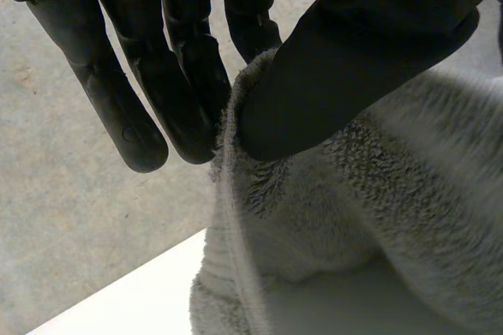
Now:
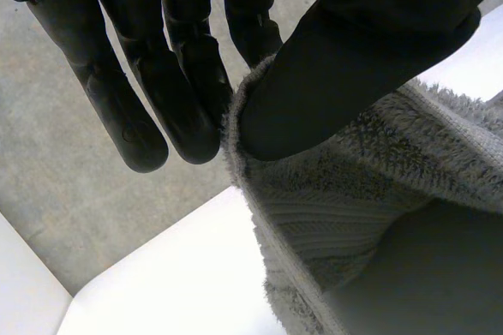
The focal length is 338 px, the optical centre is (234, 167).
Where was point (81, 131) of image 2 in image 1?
[1, 185]
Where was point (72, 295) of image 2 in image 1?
out of view
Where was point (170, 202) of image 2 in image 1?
[95, 268]
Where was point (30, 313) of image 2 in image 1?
out of view
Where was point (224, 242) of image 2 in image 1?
[142, 323]
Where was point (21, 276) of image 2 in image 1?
out of view
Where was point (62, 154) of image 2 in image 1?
out of view
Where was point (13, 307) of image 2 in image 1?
out of view
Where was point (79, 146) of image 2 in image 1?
out of view
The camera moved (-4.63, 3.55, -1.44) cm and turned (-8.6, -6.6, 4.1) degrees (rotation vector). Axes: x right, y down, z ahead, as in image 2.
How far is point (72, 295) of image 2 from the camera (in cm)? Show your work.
Match in image 1: out of view, so can't triangulate
Depth ≈ 66.9 cm
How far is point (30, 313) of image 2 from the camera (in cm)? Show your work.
Match in image 1: out of view, so can't triangulate
Depth ≈ 51.9 cm
